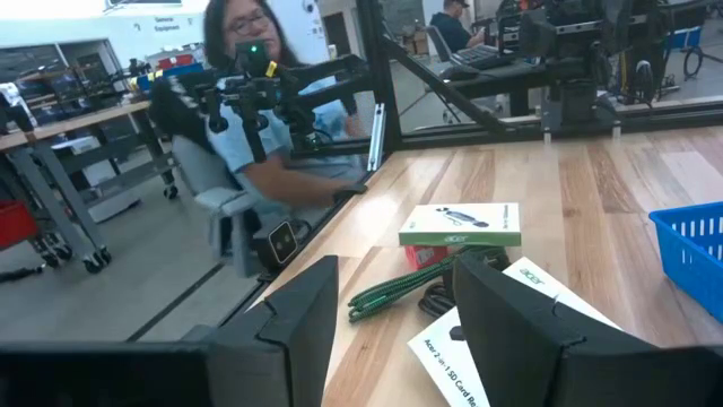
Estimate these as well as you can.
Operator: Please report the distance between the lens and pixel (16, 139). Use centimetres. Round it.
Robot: roughly 219 cm
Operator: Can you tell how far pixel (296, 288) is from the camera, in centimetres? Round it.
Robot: roughly 8 cm
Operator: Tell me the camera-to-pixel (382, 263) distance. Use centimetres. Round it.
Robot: roughly 44 cm
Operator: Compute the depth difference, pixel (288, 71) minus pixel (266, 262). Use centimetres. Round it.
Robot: roughly 38 cm
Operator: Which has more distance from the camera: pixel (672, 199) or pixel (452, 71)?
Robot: pixel (452, 71)
